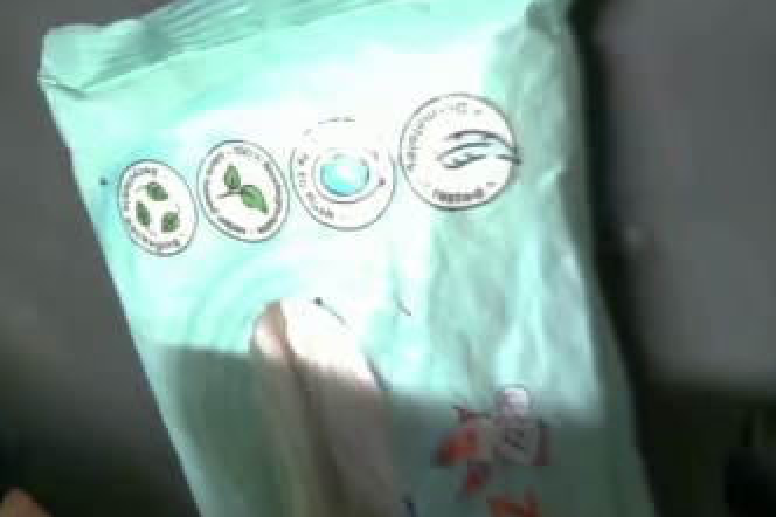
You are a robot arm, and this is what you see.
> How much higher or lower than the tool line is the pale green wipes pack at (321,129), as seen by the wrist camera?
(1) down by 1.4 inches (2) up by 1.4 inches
2
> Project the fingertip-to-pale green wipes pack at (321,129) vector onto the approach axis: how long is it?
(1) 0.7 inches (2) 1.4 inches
1
